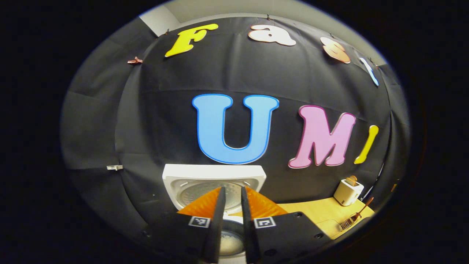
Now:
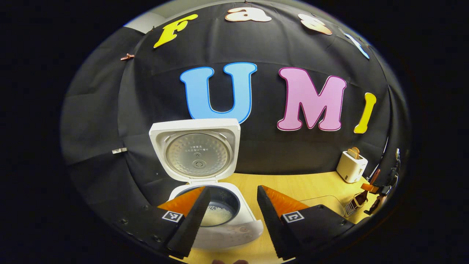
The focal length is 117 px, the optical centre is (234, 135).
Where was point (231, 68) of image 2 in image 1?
[251, 100]
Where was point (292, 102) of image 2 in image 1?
[306, 142]
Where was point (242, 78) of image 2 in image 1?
[262, 115]
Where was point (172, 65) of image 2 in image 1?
[184, 83]
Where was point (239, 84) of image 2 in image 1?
[258, 121]
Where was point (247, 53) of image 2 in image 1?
[270, 84]
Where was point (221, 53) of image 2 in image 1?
[241, 80]
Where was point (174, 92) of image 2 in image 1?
[183, 116]
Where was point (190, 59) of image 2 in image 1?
[206, 81]
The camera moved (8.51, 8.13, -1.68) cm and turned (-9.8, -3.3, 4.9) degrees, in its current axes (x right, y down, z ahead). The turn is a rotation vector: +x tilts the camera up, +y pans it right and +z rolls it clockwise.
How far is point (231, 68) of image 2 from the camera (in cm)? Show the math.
Match in image 1: (251, 100)
Lens distortion: too large to triangulate
Depth ≈ 39.7 cm
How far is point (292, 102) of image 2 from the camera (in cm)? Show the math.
Match in image 1: (306, 142)
Lens distortion: too large to triangulate
Depth ≈ 41.2 cm
